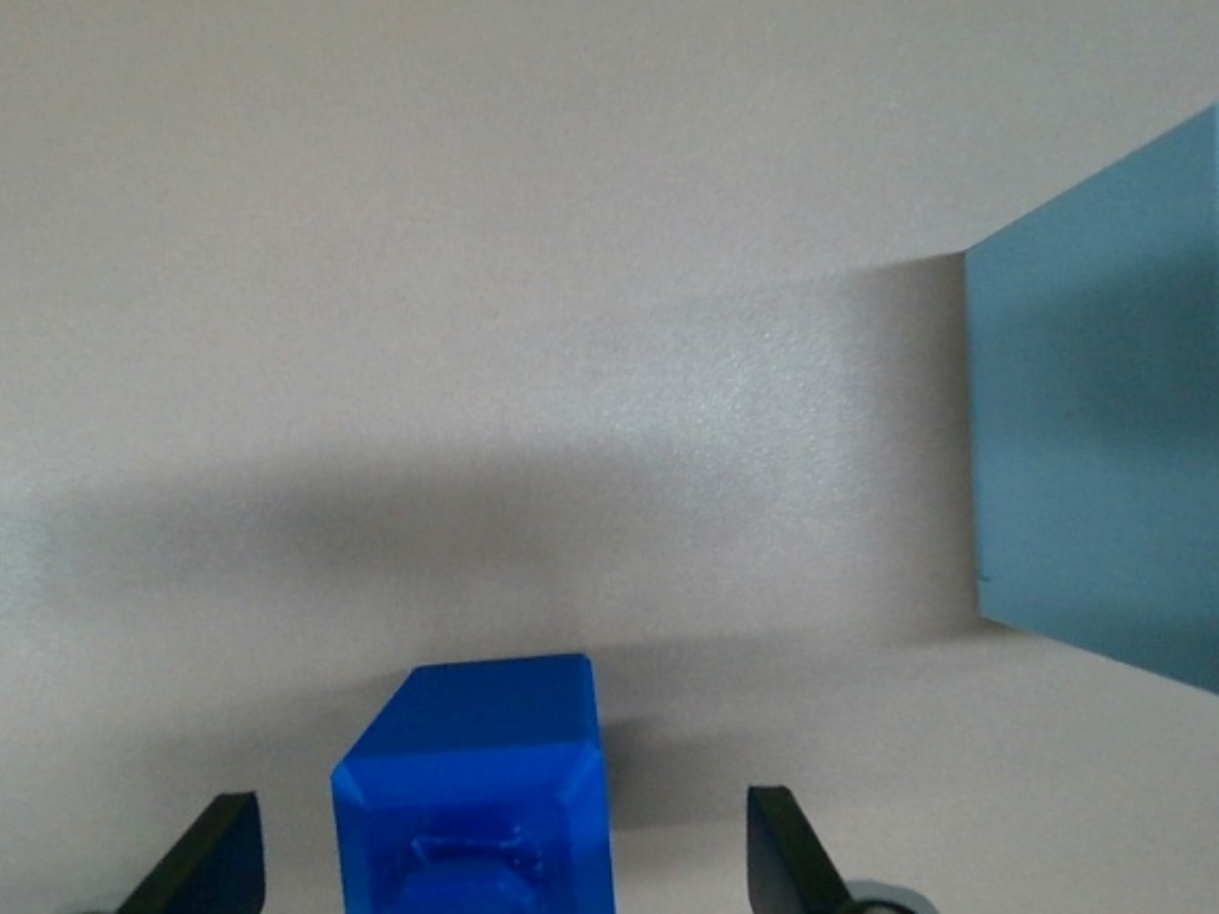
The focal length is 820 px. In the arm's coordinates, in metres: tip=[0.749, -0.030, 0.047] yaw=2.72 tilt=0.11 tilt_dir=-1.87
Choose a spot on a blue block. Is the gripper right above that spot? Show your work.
Blue block: pixel (472, 789)
Where the gripper would land: (511, 784)
Gap right in the picture: about -0.005 m
Gap up in the picture: about 0.006 m
Picture right, in the arm's axes = (cos(yaw), sin(yaw)) = (cos(2.72), sin(2.72)) = (-0.912, 0.409)
Picture up, in the arm's axes = (-sin(yaw), cos(yaw)) = (-0.409, -0.912)
Move = gap right * picture right + gap up * picture up = -0.005 * (-0.912, 0.409) + 0.006 * (-0.409, -0.912) = (0.002, -0.008) m
Target = tip + move = (0.749, -0.030) + (0.002, -0.008) = (0.751, -0.038) m
Distance to move = sqrt(0.002^2 + (-0.008)^2) = 0.008 m
Lined up (within 0.02 m)? 0.008 < 0.02, so yes
